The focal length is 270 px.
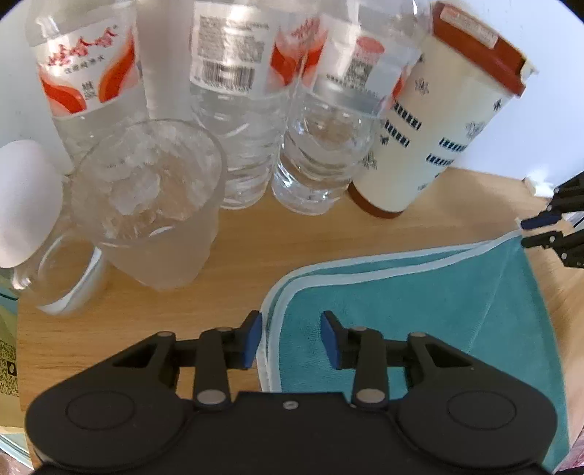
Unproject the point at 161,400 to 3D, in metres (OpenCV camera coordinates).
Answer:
(-0.030, 0.034, 0.050)

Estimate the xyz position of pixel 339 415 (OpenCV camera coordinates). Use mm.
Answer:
(10, 35, 50)

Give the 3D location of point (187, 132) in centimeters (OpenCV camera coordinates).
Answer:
(-6.4, -7.1, 14.6)

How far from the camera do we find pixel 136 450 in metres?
0.034

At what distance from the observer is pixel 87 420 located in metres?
0.037

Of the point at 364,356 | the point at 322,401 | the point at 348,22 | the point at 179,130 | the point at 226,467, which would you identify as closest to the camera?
the point at 226,467

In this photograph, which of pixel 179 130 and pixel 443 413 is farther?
pixel 179 130

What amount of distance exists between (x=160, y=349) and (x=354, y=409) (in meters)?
0.063

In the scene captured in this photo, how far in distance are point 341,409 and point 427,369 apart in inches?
1.10

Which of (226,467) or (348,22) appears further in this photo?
(348,22)

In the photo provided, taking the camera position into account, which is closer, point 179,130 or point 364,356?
point 364,356

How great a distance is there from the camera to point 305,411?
0.170 ft

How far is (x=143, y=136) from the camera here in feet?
0.464

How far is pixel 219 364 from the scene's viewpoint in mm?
74

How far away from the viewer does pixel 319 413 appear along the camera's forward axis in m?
0.052

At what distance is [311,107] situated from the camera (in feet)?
0.540

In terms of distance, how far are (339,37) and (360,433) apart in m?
0.175

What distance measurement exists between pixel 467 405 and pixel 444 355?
3.1 centimetres

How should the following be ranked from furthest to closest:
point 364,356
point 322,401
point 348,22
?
point 348,22 > point 364,356 > point 322,401

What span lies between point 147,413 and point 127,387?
0.012 metres

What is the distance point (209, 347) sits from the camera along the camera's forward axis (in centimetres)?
8.5

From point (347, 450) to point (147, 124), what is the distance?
18.5 centimetres

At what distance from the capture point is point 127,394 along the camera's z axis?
0.049 m
